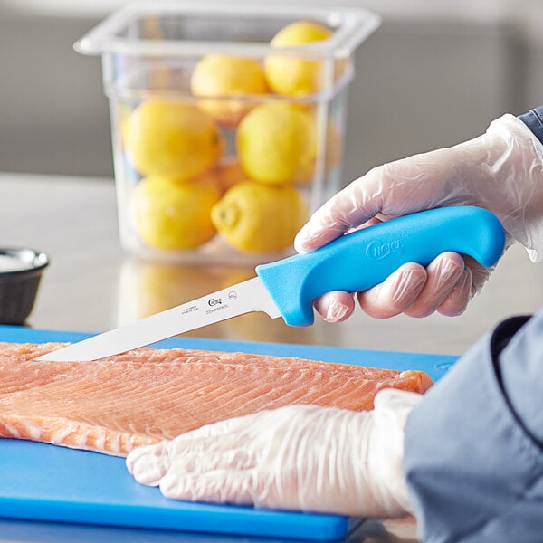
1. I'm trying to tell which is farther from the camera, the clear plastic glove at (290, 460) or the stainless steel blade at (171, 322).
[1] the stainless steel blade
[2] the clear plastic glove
1
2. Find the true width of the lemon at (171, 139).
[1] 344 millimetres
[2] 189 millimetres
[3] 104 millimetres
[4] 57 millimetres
4
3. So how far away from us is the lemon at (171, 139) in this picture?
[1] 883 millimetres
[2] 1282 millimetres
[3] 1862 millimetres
2
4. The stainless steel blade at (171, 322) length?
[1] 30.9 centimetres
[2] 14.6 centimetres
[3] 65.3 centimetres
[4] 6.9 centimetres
2
